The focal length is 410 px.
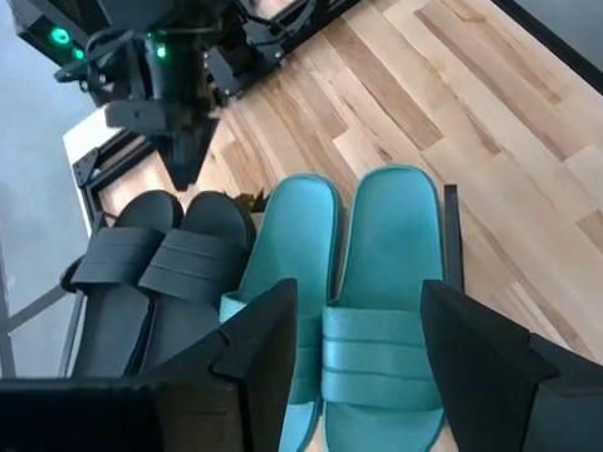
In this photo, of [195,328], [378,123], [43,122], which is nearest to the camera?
[195,328]

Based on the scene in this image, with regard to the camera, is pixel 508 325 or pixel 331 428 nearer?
pixel 508 325

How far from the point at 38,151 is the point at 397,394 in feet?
8.58

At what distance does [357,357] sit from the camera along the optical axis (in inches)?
12.17

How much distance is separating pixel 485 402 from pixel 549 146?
0.53 meters

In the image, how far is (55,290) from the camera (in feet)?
6.39

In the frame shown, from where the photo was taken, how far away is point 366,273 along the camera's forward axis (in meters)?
0.34

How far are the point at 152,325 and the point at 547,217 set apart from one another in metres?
0.47

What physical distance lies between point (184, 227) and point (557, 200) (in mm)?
441

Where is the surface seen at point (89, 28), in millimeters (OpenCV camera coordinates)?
(-869, -816, 1735)

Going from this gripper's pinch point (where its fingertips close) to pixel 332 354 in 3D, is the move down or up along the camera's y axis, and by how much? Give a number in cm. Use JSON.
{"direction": "down", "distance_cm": 8.1}

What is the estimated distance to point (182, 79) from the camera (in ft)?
1.09

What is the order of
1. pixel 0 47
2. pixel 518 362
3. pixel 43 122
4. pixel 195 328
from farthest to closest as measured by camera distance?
pixel 0 47
pixel 43 122
pixel 195 328
pixel 518 362

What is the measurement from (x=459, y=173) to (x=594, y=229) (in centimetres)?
17.1

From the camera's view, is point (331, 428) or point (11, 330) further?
point (11, 330)

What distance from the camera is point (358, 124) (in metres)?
0.61

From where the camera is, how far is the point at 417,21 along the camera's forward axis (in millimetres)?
632

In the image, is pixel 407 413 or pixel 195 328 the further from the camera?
pixel 195 328

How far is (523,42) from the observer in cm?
55.2

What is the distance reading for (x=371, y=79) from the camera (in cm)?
62.8

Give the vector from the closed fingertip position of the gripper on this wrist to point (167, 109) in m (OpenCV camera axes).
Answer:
(-0.124, -0.113, 0.225)

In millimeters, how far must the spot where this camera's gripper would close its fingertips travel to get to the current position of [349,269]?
246

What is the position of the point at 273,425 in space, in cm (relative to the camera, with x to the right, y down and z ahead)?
(-0.5, 3.7, 7.6)

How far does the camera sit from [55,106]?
242.8 cm

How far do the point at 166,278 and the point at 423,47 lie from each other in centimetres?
50.0

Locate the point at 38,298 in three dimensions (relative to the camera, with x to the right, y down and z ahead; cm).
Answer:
(-122.7, 33.9, 197.6)

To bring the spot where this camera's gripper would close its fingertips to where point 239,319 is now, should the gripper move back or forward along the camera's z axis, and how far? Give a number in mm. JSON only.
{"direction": "back", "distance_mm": 29}
